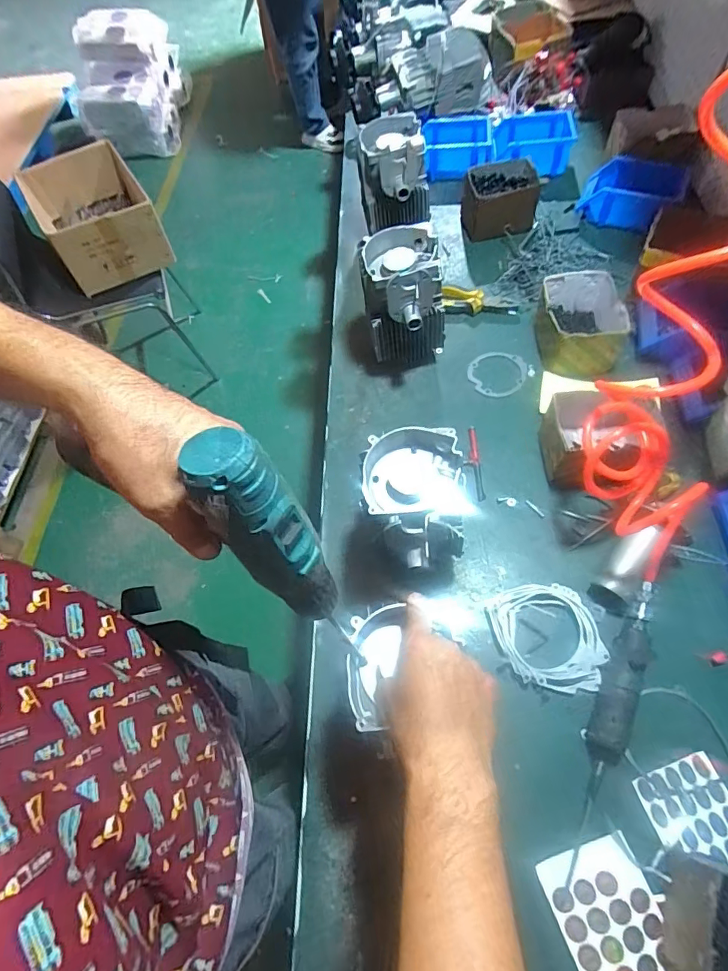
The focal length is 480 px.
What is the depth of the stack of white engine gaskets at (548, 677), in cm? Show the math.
Edge pixels: (493, 639), (602, 639)
Physical span across the line of sight ~ 14.3 cm
Span in pixels = 602 - 493 = 109 px
Depth = focal length * physical span / span in pixels = 480 * 14.3 / 109 = 63.0 cm
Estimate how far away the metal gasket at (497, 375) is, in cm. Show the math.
Edge pixels: (466, 374), (528, 374)
Physical span across the line of sight ~ 11.0 cm
Span in pixels = 528 - 466 = 62 px
Depth = focal length * physical span / span in pixels = 480 * 11.0 / 62 = 85.2 cm
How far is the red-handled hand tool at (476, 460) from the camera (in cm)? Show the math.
Edge pixels: (470, 427), (480, 502)
Physical span across the line of sight ~ 12.3 cm
Span in pixels = sqrt((480 - 470)**2 + (502 - 427)**2) = 76 px
Depth = focal length * physical span / span in pixels = 480 * 12.3 / 76 = 77.7 cm
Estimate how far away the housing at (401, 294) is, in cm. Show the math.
Edge pixels: (395, 226), (413, 366)
Physical span across the line of sight ~ 23.5 cm
Span in pixels = sqrt((413 - 395)**2 + (366 - 226)**2) = 141 px
Depth = focal length * physical span / span in pixels = 480 * 23.5 / 141 = 80.0 cm
